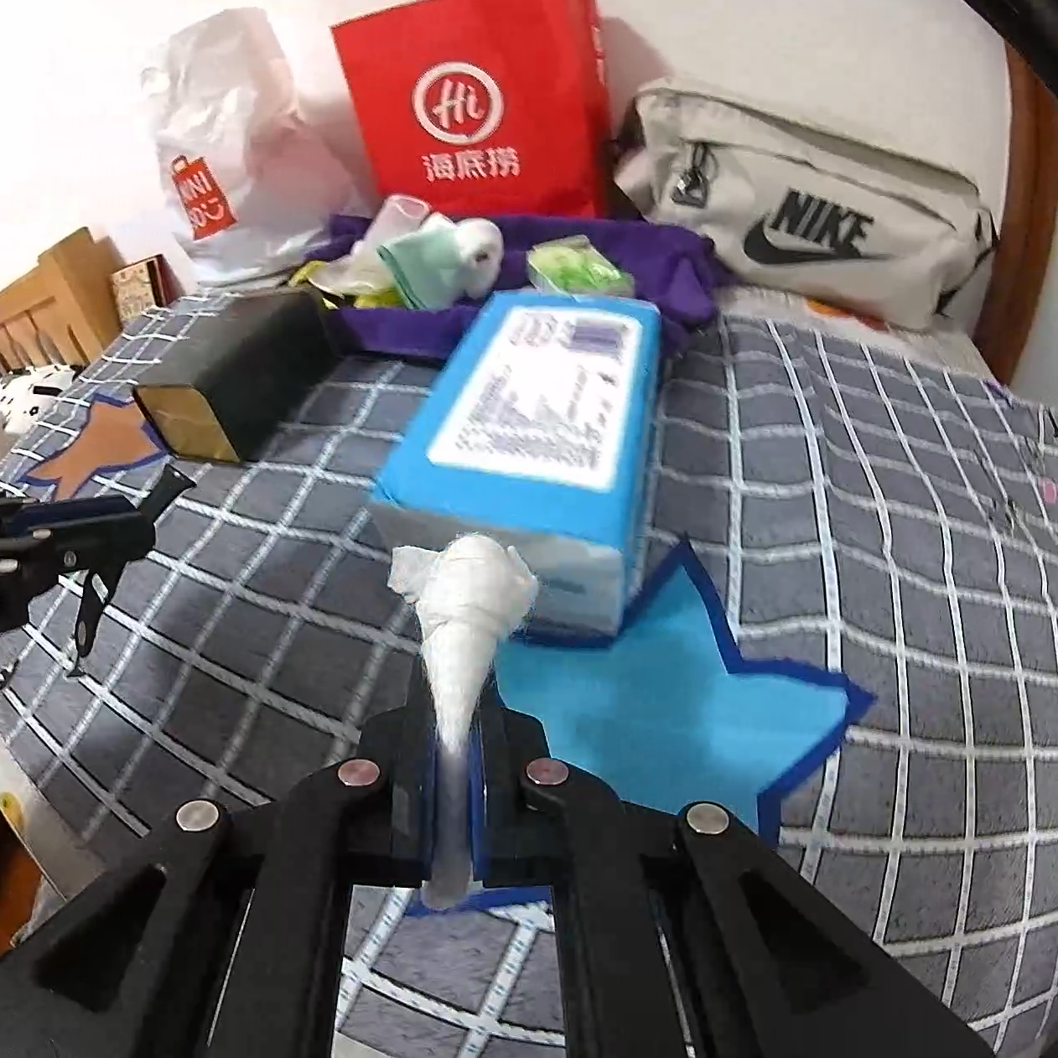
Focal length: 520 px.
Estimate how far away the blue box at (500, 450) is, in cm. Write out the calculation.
True size ~ 8.8 cm
Edge pixels: (402, 438), (645, 470)
Apparent size = sqrt((645 - 402)**2 + (470 - 438)**2) = 245 px
Depth = focal length * true size / apparent size = 520 * 8.8 / 245 = 18.7 cm
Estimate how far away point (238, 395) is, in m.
0.270
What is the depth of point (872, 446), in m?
0.216
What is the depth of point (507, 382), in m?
0.197
